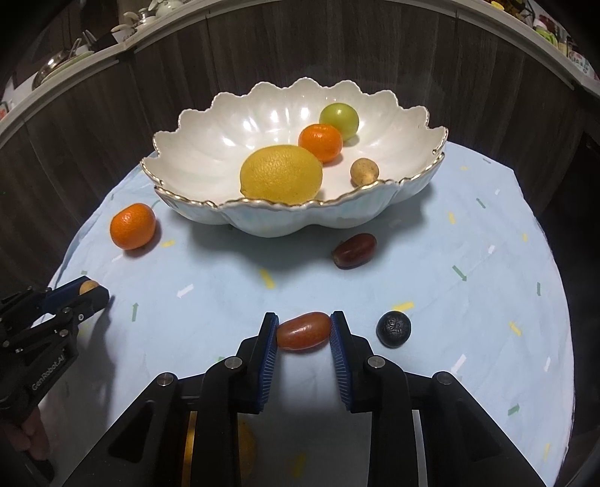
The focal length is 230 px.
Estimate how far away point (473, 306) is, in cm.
13.0
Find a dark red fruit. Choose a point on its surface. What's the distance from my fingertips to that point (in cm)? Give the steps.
Where the fingertips would meet: at (305, 322), depth ≈ 12.9 cm
Dark red fruit: at (354, 249), depth ≈ 15.3 cm
Ahead = object depth - fingertip depth = 15.3 - 12.9 = 2.4 cm
Right of the fingertips ≈ 3.3 cm
Down from the fingertips ≈ -4.2 cm
Straight-line distance = √(ahead² + right² + down²) = √(2.4² + 3.3² + (-4.2)²) = 5.9 cm
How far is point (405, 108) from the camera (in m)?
0.413
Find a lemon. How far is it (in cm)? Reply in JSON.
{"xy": [280, 174], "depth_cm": 14.3}
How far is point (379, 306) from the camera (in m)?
0.140
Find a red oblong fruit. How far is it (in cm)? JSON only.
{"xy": [303, 333], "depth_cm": 11.4}
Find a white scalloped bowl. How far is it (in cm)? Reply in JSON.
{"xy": [194, 157], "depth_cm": 21.7}
